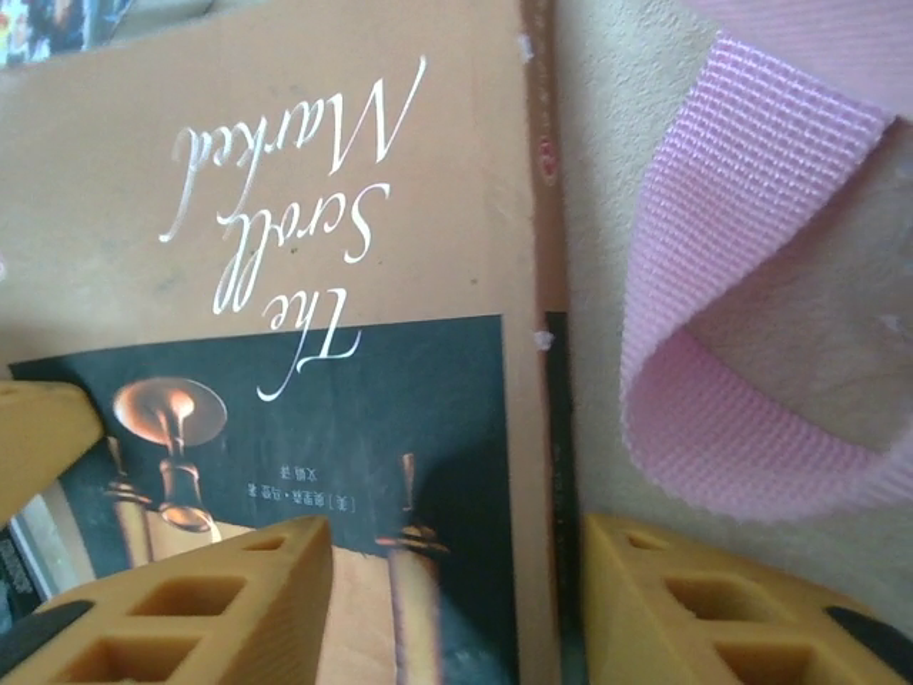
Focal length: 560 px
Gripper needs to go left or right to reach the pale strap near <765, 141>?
The answer is right.
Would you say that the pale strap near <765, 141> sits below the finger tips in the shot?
No.
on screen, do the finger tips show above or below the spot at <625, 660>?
In the picture, the finger tips are above the spot at <625, 660>.
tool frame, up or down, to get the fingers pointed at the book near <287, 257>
Shift up.
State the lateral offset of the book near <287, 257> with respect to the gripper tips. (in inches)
My estimate is 1.4 inches left.
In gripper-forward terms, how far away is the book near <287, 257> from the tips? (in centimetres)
Around 3.9 centimetres forward.
